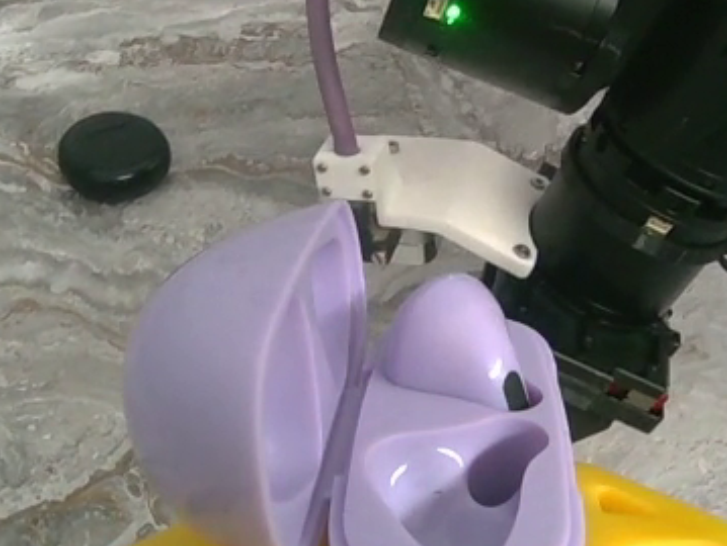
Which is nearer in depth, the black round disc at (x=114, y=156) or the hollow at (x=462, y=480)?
The hollow is closer.
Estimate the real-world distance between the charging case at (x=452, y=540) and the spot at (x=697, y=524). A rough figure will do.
It's about 0.02 m.
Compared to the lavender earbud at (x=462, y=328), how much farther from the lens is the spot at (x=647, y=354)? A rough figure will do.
Just about 0.17 m.
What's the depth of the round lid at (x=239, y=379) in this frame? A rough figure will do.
About 0.06 m.
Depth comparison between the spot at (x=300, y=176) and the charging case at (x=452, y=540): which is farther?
I'd go with the spot at (x=300, y=176).
